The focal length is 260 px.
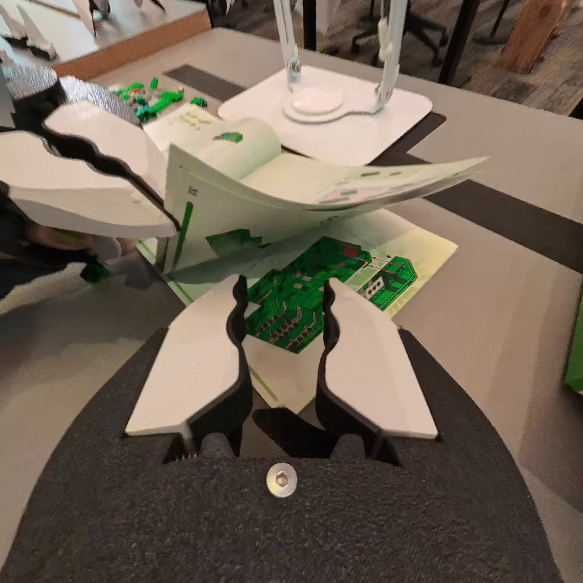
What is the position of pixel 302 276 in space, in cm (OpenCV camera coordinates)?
(0.8, -1.1, 19.9)

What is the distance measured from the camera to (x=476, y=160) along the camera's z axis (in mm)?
206

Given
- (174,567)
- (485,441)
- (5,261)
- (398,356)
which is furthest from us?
(5,261)

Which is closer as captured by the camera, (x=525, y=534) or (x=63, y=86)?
(x=525, y=534)

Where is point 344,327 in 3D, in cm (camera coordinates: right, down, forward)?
(1.9, 1.3, 9.3)

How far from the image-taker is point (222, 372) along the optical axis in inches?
2.92

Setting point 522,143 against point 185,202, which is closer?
point 185,202

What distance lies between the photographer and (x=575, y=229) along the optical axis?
0.670 ft

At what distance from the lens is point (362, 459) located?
55 millimetres

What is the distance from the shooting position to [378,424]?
0.062 meters

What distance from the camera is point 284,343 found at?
0.564 ft

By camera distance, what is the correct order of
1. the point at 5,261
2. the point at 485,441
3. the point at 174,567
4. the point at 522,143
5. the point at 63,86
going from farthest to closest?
the point at 522,143 → the point at 5,261 → the point at 63,86 → the point at 485,441 → the point at 174,567

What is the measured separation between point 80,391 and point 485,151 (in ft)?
1.294

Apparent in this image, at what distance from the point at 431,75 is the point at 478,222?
2.215 m

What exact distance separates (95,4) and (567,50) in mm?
2729

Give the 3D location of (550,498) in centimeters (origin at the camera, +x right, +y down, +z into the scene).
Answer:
(12.1, 9.7, 12.2)

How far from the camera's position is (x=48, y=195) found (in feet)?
0.303

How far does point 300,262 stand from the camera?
0.677 ft

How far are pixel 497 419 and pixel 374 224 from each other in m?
0.154

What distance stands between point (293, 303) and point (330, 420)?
118 mm

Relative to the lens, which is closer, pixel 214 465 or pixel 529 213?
pixel 214 465

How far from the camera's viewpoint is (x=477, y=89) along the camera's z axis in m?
1.645

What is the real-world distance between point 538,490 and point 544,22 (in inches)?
95.20
